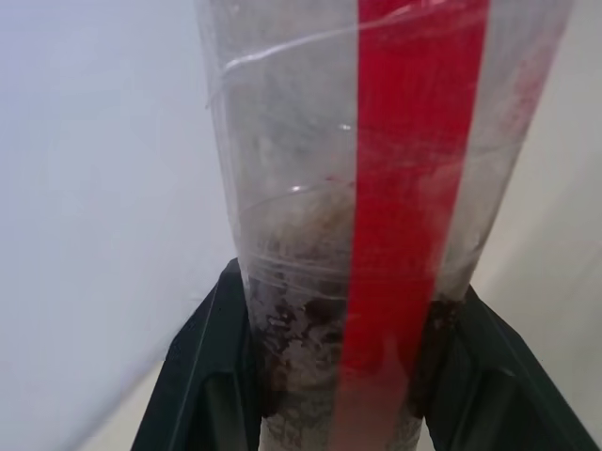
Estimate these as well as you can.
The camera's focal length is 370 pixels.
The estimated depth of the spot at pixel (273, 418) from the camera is three inches.
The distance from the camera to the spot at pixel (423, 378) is three inches.
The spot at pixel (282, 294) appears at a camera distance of two inches.
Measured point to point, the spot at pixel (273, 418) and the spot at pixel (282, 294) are one inch apart.
